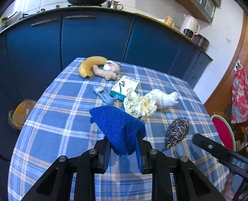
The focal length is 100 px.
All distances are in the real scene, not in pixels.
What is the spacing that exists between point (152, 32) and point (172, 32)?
0.186m

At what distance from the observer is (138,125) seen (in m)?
0.114

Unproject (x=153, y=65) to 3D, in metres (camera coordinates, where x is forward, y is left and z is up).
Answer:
(0.741, -0.224, 0.272)

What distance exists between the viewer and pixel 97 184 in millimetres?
103

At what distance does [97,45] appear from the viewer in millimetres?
493

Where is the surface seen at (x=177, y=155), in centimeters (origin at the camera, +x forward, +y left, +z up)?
(16.1, -10.8, -10.9)

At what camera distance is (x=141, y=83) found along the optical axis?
31.8 centimetres

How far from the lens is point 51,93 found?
20.5 centimetres

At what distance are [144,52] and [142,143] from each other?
2.186 feet

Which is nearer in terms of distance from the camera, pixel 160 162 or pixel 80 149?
pixel 160 162

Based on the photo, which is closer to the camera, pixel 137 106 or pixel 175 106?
pixel 137 106

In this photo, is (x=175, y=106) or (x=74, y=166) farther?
(x=175, y=106)

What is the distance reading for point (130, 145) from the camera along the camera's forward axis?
99mm

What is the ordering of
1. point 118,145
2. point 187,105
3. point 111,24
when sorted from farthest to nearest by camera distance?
point 111,24, point 187,105, point 118,145

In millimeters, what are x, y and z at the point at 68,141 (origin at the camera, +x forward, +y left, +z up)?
(140, 92, -66)

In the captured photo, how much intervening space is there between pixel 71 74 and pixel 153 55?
596mm

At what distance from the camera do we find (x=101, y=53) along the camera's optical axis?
1.762 feet

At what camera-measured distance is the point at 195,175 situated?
0.139ft

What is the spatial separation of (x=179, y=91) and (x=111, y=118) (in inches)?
13.06

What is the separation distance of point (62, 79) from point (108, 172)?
0.857 feet

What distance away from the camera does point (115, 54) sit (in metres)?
0.573

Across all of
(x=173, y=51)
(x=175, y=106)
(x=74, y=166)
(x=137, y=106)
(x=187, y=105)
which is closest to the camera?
(x=74, y=166)

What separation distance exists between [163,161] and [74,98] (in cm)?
21.1
